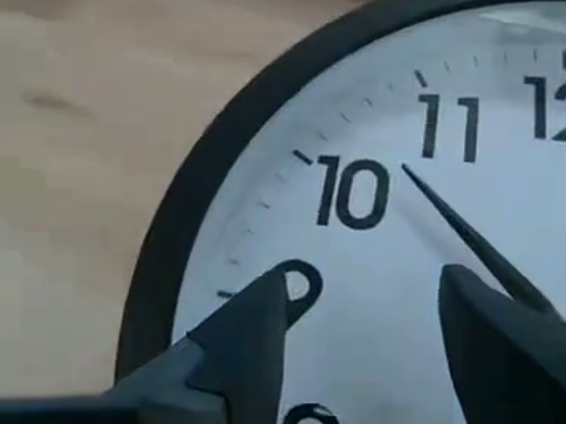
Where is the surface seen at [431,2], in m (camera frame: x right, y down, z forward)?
(0.044, -0.062, 0.149)

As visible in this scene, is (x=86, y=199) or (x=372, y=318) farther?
(x=86, y=199)

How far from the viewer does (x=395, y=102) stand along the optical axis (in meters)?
0.15

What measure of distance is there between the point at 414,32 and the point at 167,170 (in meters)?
0.09

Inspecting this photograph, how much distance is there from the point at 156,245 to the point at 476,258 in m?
0.08

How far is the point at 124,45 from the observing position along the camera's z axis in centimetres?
20.4

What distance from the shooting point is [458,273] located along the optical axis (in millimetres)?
102

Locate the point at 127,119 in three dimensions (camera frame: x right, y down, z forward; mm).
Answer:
(-55, -33, 190)

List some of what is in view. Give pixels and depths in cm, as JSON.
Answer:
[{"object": "dial", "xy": [488, 234], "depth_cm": 13.7}]

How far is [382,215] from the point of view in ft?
0.46

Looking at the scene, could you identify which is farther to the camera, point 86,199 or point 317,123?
point 86,199

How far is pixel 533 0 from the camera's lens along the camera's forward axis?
148 mm

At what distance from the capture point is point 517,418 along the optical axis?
7.1 centimetres

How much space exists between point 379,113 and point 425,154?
18 mm

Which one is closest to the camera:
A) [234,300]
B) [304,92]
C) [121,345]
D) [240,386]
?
[240,386]

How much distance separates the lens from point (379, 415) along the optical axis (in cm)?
12.6

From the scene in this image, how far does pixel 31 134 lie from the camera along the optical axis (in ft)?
0.64
